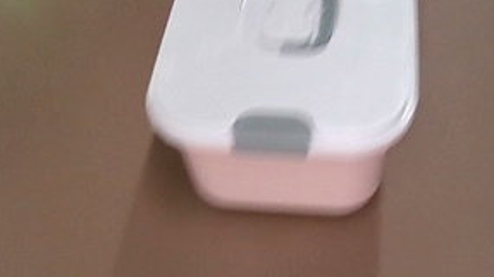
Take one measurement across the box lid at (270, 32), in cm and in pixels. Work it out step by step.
Physical size ≈ 23.7 cm
Edge pixels: (166, 32), (417, 32)
Size in pixels = 417 - 166 = 251 px
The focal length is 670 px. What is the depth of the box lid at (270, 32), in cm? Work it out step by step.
Distance = focal length * physical size / size in pixels = 670 * 23.7 / 251 = 63.3 cm
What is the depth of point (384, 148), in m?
0.567
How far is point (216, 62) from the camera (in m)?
0.612
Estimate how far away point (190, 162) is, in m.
0.618
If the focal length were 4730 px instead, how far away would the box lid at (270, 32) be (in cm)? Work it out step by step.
Distance = focal length * physical size / size in pixels = 4730 * 23.7 / 251 = 446.6 cm
